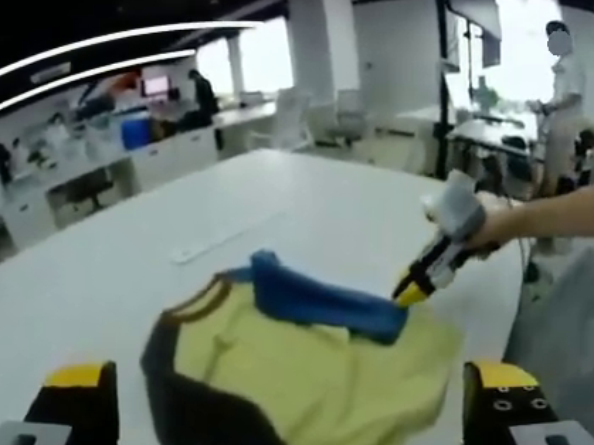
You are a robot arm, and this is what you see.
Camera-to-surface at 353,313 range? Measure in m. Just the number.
0.408
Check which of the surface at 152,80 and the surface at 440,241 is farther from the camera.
surface at 152,80
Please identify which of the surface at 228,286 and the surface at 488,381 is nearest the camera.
surface at 488,381
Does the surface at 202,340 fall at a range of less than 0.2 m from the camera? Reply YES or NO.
NO
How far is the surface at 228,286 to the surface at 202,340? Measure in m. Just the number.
0.125
